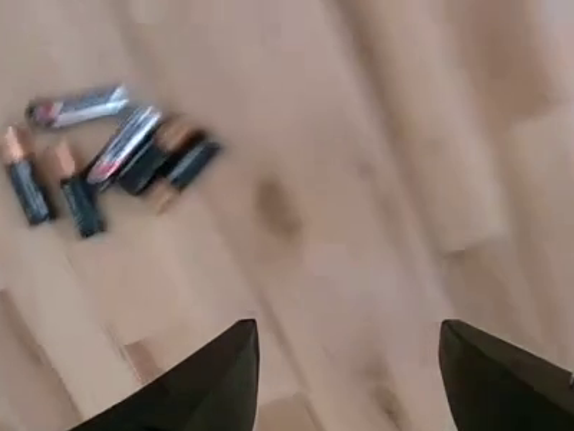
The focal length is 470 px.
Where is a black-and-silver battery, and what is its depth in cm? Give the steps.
Location: (53, 114)
Endpoints: (26, 117), (130, 99)
Span in pixels = sqrt((130 - 26)**2 + (117 - 99)**2) = 106 px
Actual span ~ 5.4 cm
Depth = focal length * actual span / span in pixels = 470 * 5.4 / 106 = 23.9 cm
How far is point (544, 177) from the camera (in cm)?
23.7
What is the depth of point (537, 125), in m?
0.231
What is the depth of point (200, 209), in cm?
24.4
